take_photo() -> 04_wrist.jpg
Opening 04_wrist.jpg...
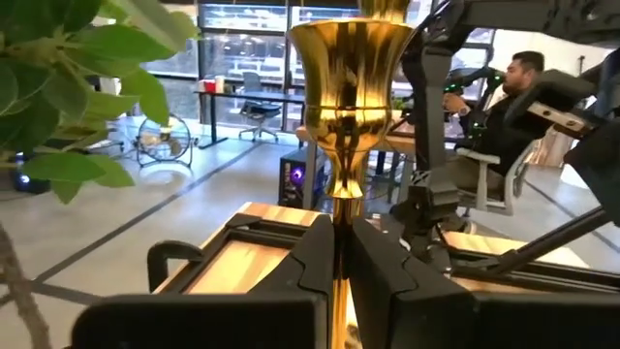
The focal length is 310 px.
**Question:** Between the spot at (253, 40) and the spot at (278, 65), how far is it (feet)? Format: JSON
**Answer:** {"answer_ft": 1.8}

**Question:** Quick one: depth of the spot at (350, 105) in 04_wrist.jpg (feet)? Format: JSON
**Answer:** {"answer_ft": 0.3}

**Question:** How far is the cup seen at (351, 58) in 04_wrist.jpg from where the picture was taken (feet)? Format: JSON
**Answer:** {"answer_ft": 0.3}

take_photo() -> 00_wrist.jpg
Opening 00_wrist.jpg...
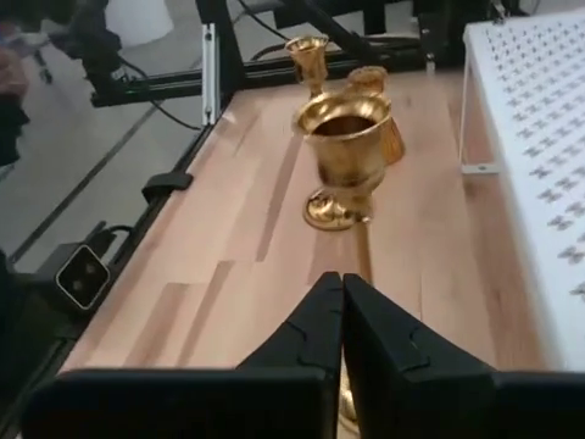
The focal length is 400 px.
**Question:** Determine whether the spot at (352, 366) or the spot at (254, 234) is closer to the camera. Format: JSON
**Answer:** {"answer": "spot at (352, 366)"}

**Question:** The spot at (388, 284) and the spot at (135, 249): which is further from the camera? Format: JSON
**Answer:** {"answer": "spot at (135, 249)"}

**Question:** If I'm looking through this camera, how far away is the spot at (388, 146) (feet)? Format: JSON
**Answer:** {"answer_ft": 1.4}

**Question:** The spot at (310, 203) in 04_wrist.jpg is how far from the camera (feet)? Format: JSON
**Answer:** {"answer_ft": 7.3}

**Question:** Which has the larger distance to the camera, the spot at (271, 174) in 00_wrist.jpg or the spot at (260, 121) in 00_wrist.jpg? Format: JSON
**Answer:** {"answer": "spot at (260, 121) in 00_wrist.jpg"}

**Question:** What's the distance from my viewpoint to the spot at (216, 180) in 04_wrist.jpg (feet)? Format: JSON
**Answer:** {"answer_ft": 12.3}

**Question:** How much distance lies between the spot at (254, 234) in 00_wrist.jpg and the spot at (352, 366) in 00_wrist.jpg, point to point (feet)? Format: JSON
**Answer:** {"answer_ft": 1.0}

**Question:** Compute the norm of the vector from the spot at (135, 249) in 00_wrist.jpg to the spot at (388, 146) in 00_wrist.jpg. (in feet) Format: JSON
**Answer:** {"answer_ft": 0.9}

